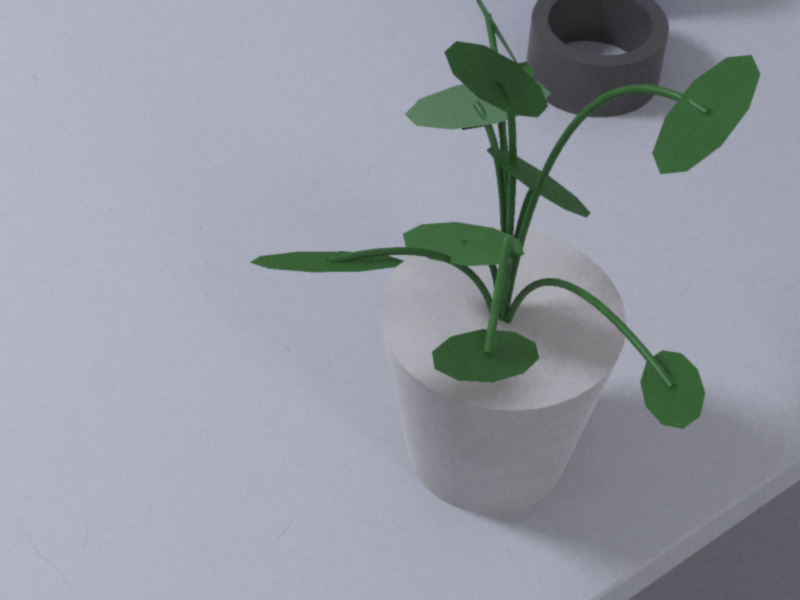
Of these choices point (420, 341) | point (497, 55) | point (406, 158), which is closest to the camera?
point (497, 55)

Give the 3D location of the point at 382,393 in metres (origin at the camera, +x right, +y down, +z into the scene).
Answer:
(-0.011, 0.058, 1.014)

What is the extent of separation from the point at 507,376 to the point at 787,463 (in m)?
0.367

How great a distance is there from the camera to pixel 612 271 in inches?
42.95

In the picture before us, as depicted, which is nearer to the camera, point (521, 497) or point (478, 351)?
point (478, 351)

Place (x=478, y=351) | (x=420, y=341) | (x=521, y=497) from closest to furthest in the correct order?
1. (x=478, y=351)
2. (x=420, y=341)
3. (x=521, y=497)

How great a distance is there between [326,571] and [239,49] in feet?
1.528

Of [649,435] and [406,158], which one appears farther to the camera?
[406,158]

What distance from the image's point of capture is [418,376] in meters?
0.866

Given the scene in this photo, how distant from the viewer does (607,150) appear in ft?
3.843

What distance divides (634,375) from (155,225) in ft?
1.097

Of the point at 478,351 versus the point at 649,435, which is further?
the point at 649,435

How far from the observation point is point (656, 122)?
3.916ft

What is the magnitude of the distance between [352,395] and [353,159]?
213 mm

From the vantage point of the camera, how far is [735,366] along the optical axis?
1039 mm

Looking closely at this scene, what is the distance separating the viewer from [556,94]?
46.95 inches

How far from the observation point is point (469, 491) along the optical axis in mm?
936

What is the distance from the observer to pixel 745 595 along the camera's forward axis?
1.629 meters

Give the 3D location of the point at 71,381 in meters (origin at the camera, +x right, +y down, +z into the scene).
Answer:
(-0.202, 0.050, 1.012)

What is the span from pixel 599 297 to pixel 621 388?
13.0 cm

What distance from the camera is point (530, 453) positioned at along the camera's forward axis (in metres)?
0.898

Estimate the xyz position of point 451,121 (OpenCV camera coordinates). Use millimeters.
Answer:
(26, -92, 846)

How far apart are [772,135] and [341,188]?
316mm
